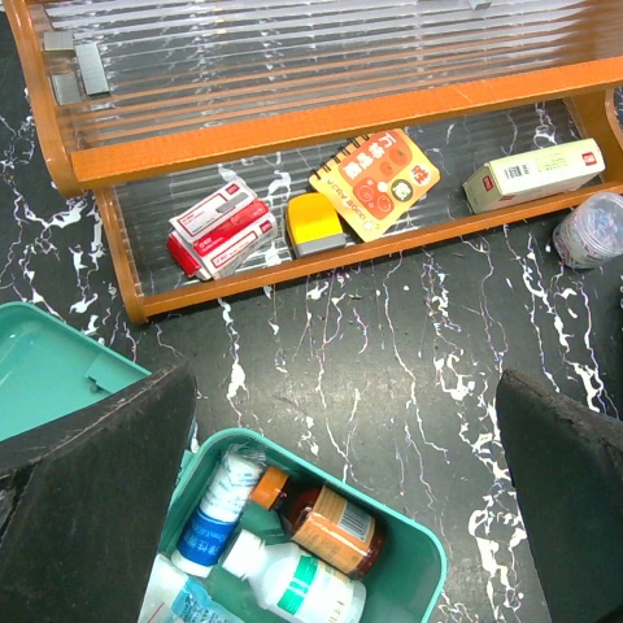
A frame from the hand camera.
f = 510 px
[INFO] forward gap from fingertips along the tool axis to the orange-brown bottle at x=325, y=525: 3 cm
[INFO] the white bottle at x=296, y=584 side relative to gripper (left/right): left
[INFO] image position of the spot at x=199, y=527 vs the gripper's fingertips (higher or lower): lower
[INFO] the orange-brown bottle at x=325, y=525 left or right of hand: left
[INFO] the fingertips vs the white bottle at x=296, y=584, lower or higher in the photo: higher
